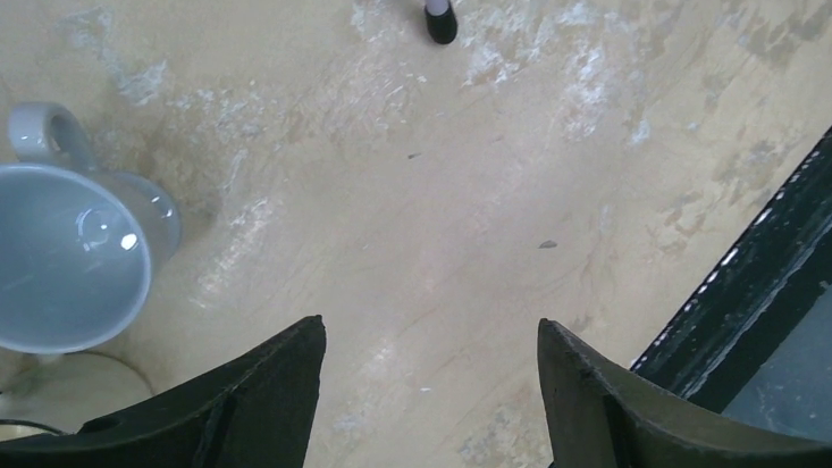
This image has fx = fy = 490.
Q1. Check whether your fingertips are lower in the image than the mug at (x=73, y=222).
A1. yes

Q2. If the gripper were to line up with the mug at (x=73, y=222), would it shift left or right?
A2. left

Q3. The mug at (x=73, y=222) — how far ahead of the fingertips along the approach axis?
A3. 104 mm

